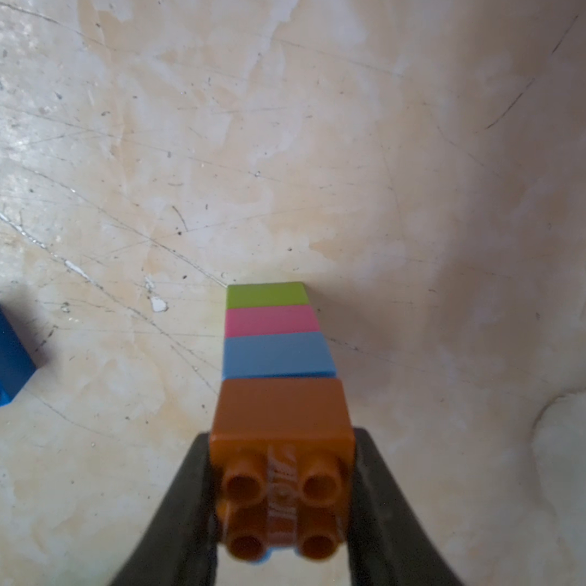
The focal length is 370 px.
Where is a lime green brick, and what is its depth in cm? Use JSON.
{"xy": [265, 294], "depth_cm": 14.1}
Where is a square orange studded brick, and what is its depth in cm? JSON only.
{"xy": [279, 413], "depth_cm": 8.6}
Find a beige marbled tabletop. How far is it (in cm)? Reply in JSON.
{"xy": [89, 158], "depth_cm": 13.0}
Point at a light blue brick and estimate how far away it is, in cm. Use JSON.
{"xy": [277, 356], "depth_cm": 10.6}
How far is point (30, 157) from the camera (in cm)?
12.8
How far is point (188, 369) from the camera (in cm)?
16.0
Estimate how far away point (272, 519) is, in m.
0.082
